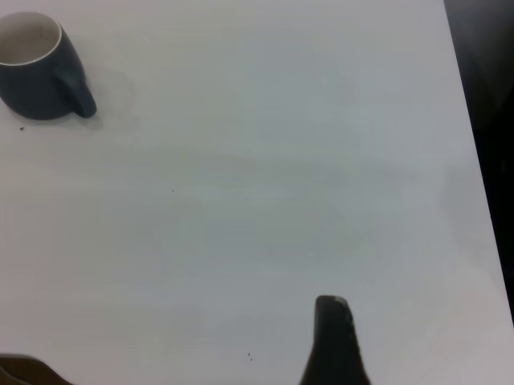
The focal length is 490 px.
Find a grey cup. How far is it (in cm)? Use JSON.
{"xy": [36, 75], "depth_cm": 49.4}
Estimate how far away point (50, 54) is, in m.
0.49
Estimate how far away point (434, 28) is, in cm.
65.7
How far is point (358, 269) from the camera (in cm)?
49.6
